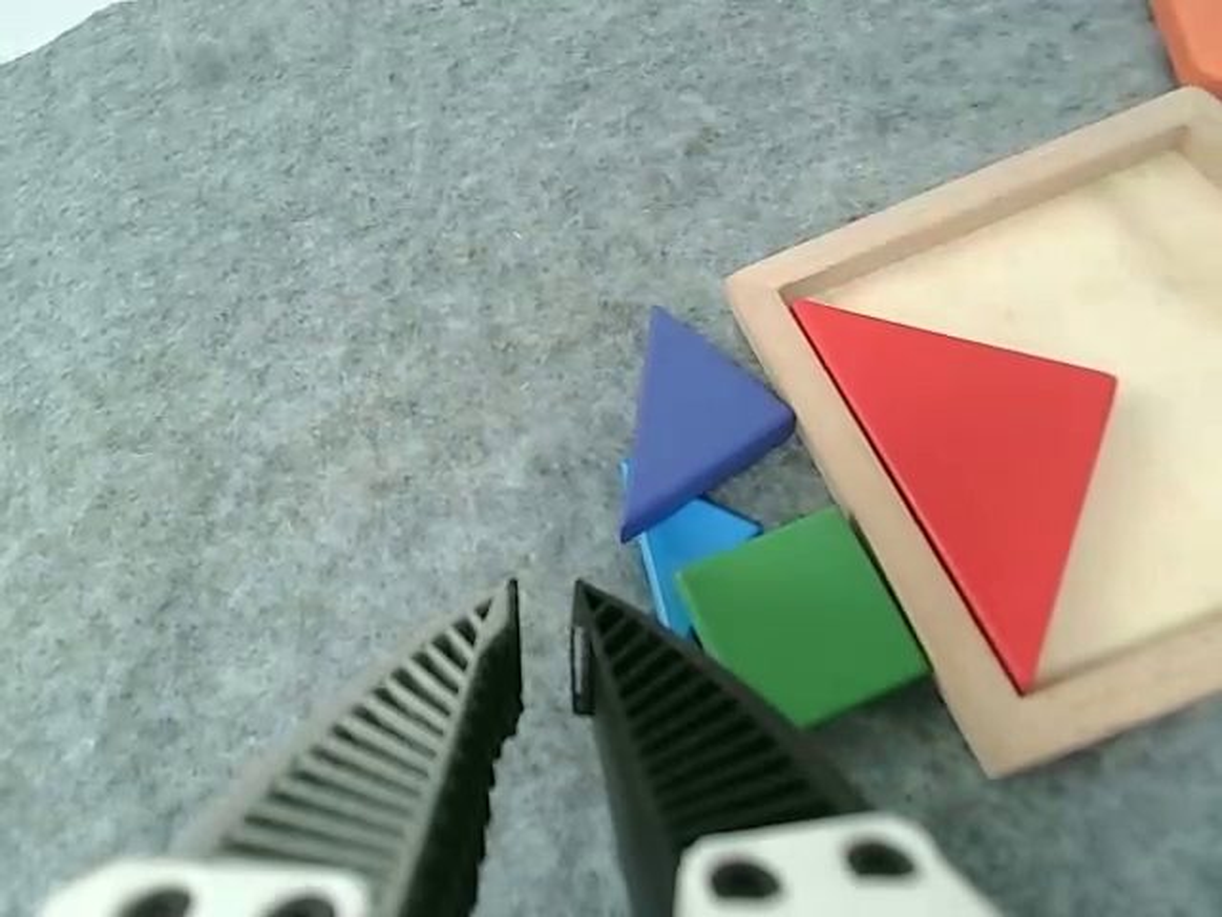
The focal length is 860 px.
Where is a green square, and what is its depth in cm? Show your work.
Location: (802, 616)
Edge pixels: (762, 534), (839, 711)
Size in the image = √((839 − 762)² + (711 − 534)²) = 193 px
True size ≈ 3.6 cm
Depth = focal length × true size / size in the image = 860 × 3.6 / 193 = 16.0 cm
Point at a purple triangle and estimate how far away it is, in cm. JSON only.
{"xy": [697, 413], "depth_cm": 19.2}
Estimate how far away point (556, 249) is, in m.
0.239
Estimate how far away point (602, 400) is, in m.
0.211
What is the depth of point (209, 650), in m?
0.202
